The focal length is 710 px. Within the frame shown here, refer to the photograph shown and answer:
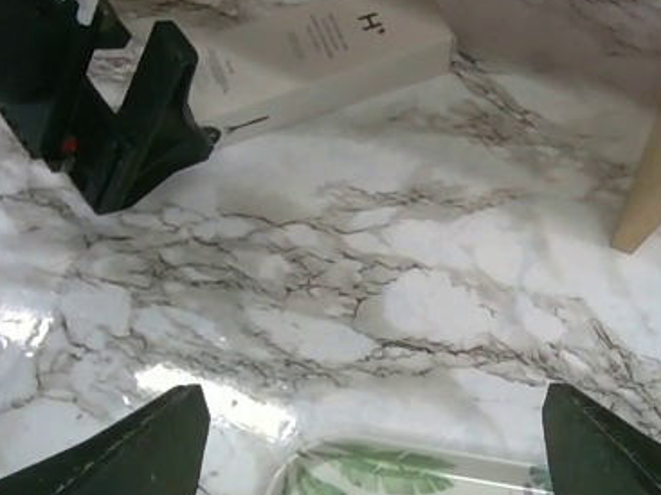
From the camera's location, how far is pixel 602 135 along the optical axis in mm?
449

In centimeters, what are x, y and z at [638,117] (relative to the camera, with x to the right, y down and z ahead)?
(20.2, -8.5, 45.4)

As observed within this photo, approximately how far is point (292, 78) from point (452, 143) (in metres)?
0.107

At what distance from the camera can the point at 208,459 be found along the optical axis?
0.384 m

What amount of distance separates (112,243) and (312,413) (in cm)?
15.7

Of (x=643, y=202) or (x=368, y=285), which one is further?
(x=368, y=285)

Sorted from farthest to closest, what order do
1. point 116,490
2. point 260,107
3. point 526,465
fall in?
point 260,107
point 526,465
point 116,490

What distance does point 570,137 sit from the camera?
1.477 ft

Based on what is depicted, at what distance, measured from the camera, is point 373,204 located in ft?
1.436

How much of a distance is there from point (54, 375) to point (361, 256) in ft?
0.609

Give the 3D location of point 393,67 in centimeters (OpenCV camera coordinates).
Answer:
(4.0, -11.0, 44.4)

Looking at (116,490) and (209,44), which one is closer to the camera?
(116,490)

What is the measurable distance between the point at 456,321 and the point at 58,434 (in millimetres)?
230

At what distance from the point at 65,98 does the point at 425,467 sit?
0.825 ft

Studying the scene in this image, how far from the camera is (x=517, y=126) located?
1.491ft

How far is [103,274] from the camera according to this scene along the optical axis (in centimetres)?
42.8

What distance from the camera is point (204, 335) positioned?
0.411 meters

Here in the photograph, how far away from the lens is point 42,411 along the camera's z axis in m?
0.399

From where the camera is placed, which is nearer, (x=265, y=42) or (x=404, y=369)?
(x=404, y=369)

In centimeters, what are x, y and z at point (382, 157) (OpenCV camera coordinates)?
(3.4, -5.6, 45.0)

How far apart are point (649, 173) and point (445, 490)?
0.213m

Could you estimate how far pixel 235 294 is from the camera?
419 mm

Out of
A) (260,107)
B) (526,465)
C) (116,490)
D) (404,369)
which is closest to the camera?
(116,490)
